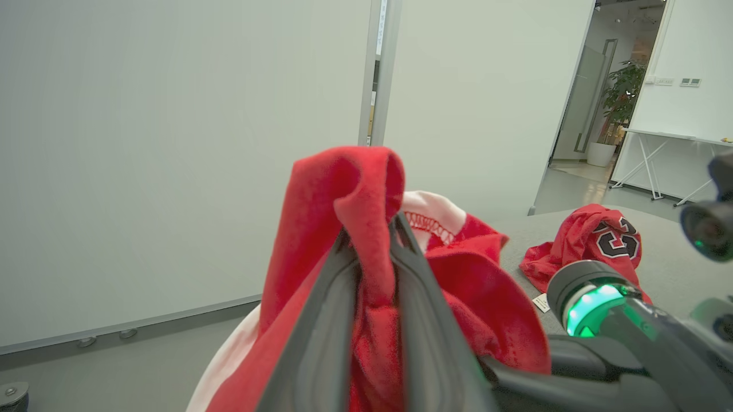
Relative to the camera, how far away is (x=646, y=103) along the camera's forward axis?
3.173 meters

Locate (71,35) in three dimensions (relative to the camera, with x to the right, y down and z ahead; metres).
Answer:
(-0.506, -0.274, 0.442)

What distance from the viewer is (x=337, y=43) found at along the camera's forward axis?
679mm

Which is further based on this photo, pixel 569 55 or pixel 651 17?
pixel 651 17

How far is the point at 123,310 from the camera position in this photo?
0.623 metres

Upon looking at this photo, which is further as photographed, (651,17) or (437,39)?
(651,17)

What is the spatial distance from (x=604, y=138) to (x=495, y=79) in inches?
182.42

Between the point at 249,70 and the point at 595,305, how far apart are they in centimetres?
68.0

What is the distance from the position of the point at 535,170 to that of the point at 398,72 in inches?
35.82

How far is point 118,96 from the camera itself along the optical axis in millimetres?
504

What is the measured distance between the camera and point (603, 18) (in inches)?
145.29

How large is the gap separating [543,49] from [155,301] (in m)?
1.506

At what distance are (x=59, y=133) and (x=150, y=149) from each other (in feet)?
0.466

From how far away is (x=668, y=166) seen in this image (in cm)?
306.6

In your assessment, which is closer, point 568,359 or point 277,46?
point 568,359

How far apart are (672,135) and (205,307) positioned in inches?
176.29

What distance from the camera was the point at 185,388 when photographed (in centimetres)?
58.6

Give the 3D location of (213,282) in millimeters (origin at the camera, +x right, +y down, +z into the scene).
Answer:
(-394, 221, 711)

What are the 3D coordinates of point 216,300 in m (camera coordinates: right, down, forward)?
(-0.400, 0.274, 0.731)

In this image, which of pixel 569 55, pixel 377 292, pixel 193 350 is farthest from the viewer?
pixel 569 55

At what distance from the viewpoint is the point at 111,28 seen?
46.7cm

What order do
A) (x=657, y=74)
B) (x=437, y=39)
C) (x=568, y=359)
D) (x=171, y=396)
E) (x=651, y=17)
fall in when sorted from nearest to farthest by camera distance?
(x=568, y=359) < (x=171, y=396) < (x=437, y=39) < (x=657, y=74) < (x=651, y=17)

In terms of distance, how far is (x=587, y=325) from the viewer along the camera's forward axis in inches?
5.18
